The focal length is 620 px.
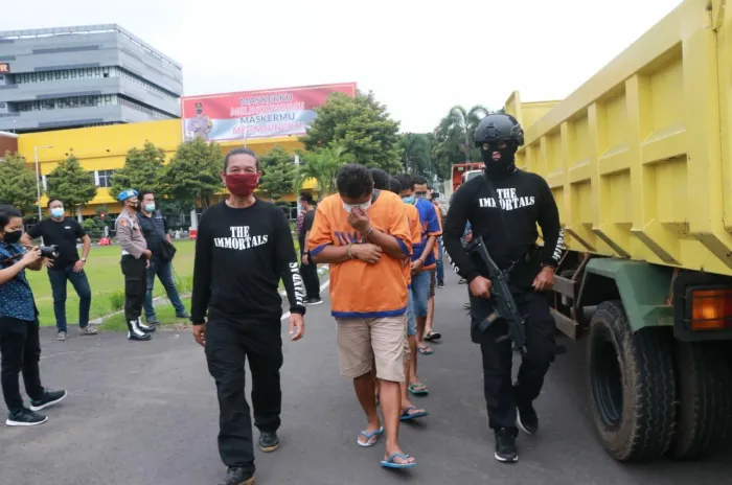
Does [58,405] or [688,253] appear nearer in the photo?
[688,253]

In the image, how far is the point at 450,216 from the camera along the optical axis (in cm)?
397

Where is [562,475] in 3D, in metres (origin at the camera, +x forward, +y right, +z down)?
(3.52, 1.11, 1.32)

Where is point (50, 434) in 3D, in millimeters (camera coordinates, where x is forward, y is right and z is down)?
(4566, -2324, 1415)

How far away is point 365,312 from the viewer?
3.79m

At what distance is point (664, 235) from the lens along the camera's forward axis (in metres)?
3.10

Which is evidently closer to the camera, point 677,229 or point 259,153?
point 677,229

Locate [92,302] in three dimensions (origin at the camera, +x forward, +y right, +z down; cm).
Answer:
(1159, -512, 113)

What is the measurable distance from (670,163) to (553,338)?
4.56 feet

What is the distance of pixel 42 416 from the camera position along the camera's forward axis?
485 centimetres

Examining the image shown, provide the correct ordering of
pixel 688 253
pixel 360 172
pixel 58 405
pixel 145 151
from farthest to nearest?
pixel 145 151
pixel 58 405
pixel 360 172
pixel 688 253

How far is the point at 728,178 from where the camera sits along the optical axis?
8.07ft

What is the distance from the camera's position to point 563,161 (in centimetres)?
496

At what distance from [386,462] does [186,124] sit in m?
55.9

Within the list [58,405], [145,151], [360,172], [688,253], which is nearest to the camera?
[688,253]

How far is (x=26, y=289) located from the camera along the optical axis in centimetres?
490

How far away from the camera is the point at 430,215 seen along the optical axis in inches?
230

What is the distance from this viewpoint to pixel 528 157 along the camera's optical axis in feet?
21.1

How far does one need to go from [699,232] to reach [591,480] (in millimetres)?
1587

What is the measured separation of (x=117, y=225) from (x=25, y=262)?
3457 millimetres

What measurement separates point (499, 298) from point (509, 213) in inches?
21.1

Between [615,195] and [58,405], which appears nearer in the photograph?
[615,195]

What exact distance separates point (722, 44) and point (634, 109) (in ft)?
2.74
